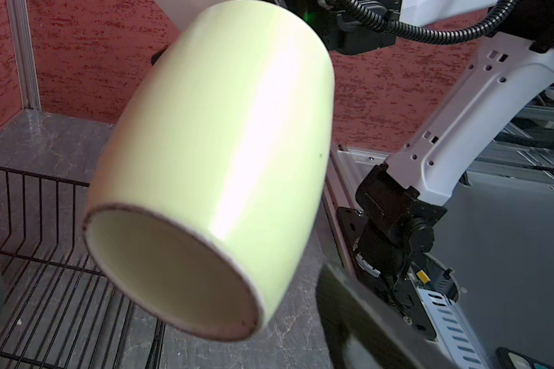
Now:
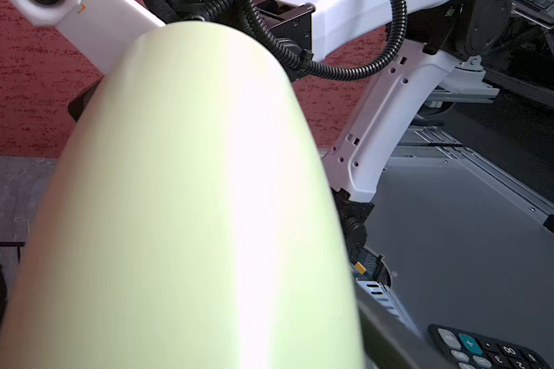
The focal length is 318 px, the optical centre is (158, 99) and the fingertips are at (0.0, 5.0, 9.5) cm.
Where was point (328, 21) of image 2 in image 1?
out of view
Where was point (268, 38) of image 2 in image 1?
[349, 0]
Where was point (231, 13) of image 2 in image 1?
out of view
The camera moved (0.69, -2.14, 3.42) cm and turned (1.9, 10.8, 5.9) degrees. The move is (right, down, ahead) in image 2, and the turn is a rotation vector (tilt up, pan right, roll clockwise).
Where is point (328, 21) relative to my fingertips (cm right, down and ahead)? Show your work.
Same point in image 1: out of view, so can't triangulate
Estimated depth ≈ 27.7 cm
Right of the camera ≈ 14.9 cm
Down from the camera ≈ -6.4 cm
Offset = (right, down, depth) - fingertips = (14.9, -6.4, 27.7) - (0.0, 5.0, 9.5) = (14.9, -11.4, 18.2) cm
Would the fingertips close on that exact spot? no
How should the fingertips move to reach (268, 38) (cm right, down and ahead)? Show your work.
Same point in image 1: (349, 0)
Lens distortion: small, but non-square pixels can throw off triangulation
Estimated depth ≈ 24.1 cm
Right of the camera ≈ 8.4 cm
Down from the camera ≈ -4.4 cm
Offset = (right, down, depth) - fingertips = (8.4, -4.4, 24.1) - (0.0, 5.0, 9.5) = (8.4, -9.4, 14.6) cm
Would the fingertips close on that exact spot? no
